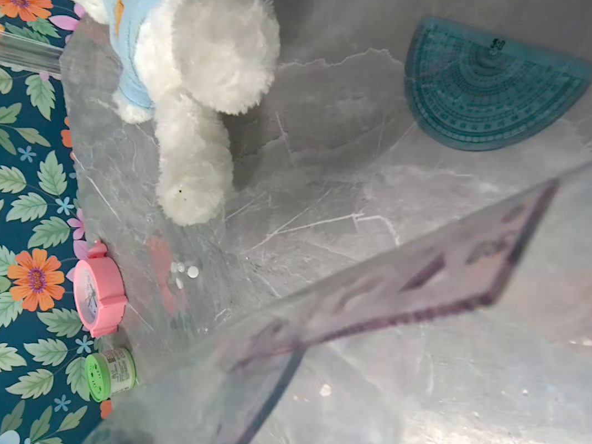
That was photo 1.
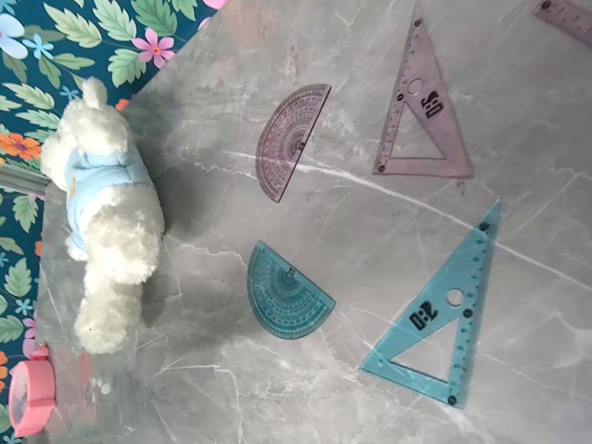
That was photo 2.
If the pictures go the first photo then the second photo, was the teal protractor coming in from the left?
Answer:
No.
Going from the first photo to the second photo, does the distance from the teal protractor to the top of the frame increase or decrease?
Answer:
Increase.
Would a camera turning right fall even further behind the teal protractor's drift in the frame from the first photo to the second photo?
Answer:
Yes.
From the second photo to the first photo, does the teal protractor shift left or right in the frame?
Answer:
Right.
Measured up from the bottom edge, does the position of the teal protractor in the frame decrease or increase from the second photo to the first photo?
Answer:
Increase.
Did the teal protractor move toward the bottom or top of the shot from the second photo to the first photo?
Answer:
Top.
